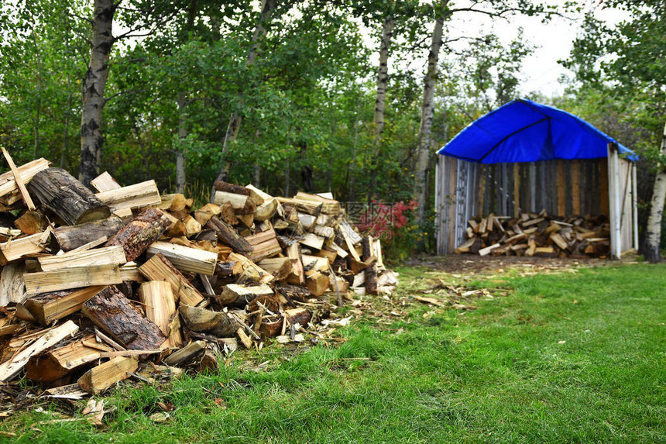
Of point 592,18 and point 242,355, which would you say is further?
point 592,18

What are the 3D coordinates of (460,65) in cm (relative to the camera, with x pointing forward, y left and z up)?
(1381, -380, 467)

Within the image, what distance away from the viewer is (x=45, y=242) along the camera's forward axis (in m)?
3.41

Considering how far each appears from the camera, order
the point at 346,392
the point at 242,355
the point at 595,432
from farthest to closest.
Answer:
the point at 242,355, the point at 346,392, the point at 595,432

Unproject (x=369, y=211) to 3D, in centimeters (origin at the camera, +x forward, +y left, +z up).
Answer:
(930, -74, 20)

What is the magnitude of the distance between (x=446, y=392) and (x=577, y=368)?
42.5 inches

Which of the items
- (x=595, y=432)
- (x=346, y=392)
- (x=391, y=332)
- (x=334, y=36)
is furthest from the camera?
(x=334, y=36)

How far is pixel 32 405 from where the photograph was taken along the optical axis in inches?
96.3

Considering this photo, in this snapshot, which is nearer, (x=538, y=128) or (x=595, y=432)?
(x=595, y=432)

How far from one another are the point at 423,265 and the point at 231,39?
5367 mm

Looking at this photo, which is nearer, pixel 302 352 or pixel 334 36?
pixel 302 352

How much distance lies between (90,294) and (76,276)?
0.53 ft

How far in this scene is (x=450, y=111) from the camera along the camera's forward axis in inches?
715

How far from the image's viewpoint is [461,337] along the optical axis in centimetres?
396

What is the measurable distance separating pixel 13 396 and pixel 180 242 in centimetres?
183

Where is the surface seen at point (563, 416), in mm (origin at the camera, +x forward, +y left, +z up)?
(2461, -1224, -1033)

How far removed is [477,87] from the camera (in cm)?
1670

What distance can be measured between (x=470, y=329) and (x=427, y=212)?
6789 mm

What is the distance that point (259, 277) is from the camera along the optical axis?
14.1ft

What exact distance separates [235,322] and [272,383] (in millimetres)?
865

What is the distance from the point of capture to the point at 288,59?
7617 millimetres

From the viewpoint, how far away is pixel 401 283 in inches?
265

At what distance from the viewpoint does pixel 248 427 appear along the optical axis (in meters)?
2.34
